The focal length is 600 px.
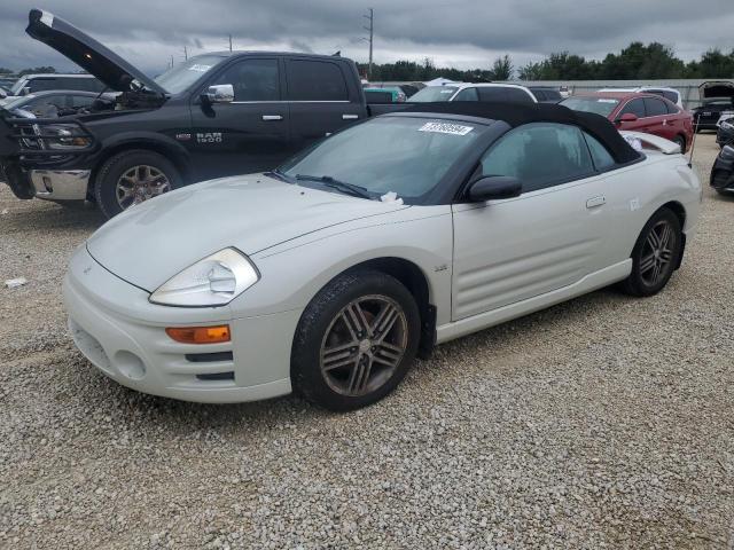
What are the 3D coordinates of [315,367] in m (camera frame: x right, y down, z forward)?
(-0.23, 0.41, 2.66)

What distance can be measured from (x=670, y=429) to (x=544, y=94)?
17.4 metres

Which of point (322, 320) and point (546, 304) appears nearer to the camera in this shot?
point (322, 320)

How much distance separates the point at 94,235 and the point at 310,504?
192 centimetres

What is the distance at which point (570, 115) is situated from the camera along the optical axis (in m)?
3.94

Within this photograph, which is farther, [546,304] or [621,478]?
[546,304]

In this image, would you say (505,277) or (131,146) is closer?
(505,277)

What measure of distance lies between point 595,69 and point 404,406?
66518mm

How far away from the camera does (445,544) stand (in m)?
2.11

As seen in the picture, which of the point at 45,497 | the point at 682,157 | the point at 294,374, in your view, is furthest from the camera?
the point at 682,157

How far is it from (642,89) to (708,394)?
13.3m

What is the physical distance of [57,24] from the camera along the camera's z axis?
5.62m

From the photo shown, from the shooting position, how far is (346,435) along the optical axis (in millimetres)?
2711

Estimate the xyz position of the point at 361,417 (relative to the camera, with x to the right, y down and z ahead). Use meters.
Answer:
(-0.02, 0.68, 2.86)

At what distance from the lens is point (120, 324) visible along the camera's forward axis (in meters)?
2.50

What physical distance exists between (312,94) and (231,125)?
1087mm

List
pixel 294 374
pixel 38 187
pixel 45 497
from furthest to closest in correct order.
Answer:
pixel 38 187 → pixel 294 374 → pixel 45 497

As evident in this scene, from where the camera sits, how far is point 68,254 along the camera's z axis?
5.50 m

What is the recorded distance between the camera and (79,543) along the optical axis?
207cm

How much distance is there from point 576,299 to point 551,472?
88.1 inches

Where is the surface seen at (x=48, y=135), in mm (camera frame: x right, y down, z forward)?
(-3113, -1363, 5832)

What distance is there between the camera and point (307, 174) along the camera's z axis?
12.1 feet

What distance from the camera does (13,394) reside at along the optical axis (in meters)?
2.97
